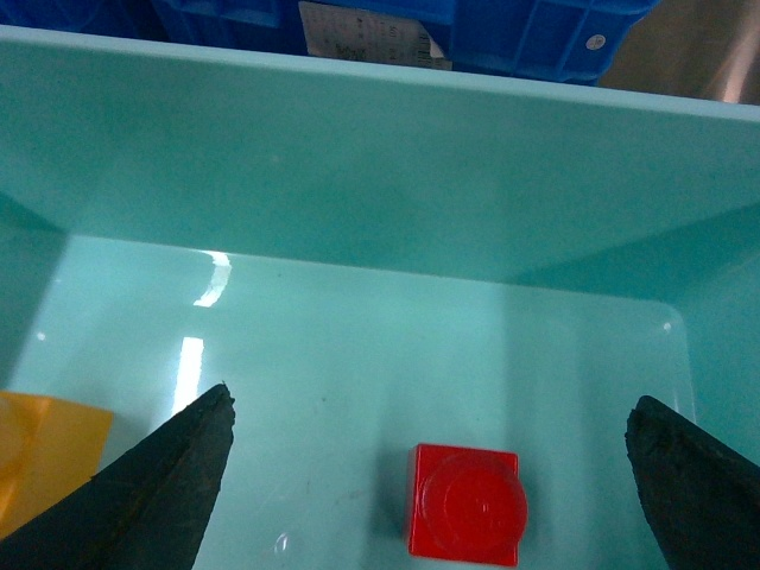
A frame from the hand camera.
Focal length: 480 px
In the gripper's forward direction, the gap from the tips to the blue box seen at (355, 156) measures 6.6 centimetres.
To point right at the blue box seen at (355, 156), I need to shift 2.0 centimetres left and 3.6 centimetres up.
